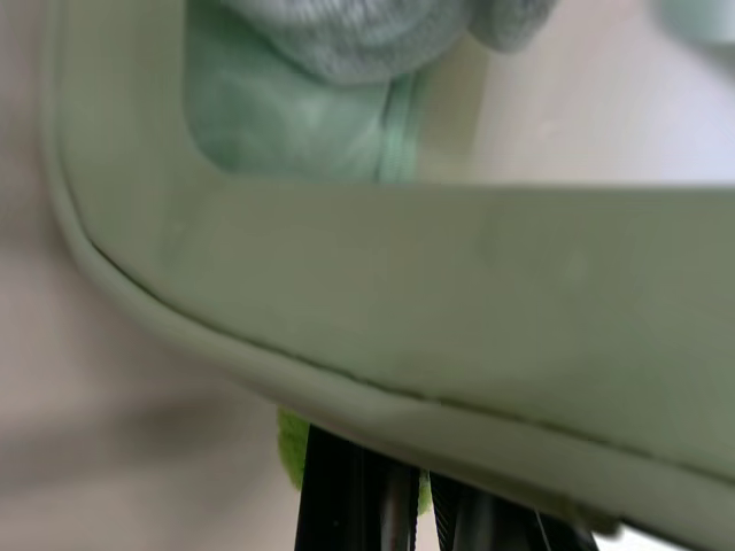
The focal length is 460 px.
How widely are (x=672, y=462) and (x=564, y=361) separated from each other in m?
0.017

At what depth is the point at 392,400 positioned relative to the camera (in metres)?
0.071

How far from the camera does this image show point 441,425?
6.5 centimetres

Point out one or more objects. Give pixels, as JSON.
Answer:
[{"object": "green plush keychain", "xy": [289, 442]}]

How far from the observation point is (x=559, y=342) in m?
0.068

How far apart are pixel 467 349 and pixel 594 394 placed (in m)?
0.021

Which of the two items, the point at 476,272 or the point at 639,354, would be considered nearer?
the point at 639,354

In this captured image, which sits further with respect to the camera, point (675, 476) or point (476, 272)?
point (476, 272)

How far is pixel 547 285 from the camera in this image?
0.076m

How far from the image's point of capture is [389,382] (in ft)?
0.246

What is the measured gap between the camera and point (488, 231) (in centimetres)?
8.9

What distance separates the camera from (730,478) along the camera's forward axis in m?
0.051

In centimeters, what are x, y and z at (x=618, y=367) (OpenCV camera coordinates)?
(3.5, 1.3, 6.1)

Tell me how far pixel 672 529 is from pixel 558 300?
33mm

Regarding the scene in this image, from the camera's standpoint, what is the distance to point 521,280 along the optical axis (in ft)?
0.260

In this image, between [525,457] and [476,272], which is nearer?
[525,457]

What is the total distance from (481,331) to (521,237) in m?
0.020

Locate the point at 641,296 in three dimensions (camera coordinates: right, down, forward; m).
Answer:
(0.039, 0.003, 0.063)
